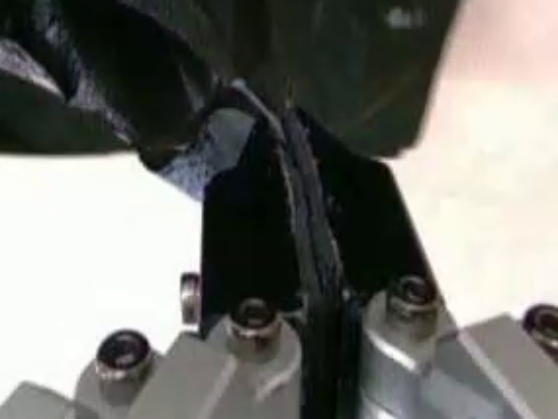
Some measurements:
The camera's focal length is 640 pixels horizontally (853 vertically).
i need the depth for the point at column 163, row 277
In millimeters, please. 505 mm
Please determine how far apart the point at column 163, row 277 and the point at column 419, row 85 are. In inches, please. 10.1 in
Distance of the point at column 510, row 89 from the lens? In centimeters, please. 40.9 cm
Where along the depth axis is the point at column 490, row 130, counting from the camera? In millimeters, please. 431 mm
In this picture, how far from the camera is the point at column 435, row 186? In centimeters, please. 46.5 cm
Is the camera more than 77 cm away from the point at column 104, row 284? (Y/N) N
